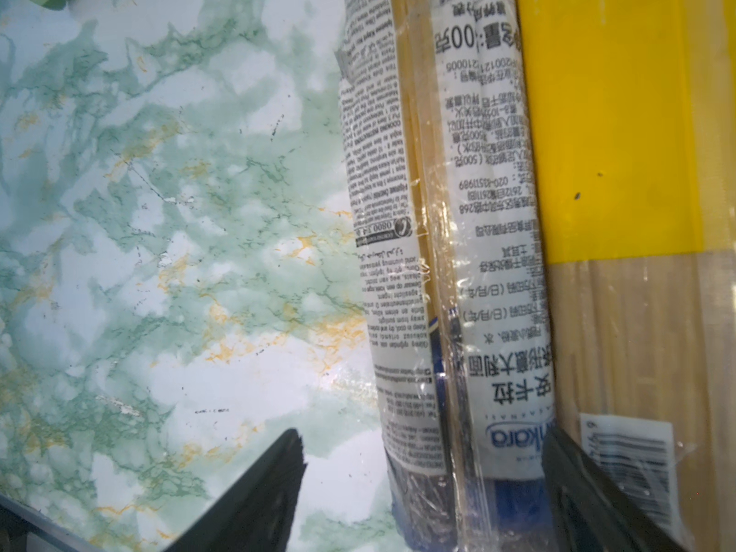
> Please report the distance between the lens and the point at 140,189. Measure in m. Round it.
0.23m
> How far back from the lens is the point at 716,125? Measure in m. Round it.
0.07m
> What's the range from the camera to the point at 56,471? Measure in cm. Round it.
27cm
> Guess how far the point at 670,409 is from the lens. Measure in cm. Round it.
8cm
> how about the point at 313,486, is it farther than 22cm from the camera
no
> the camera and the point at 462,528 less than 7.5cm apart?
no
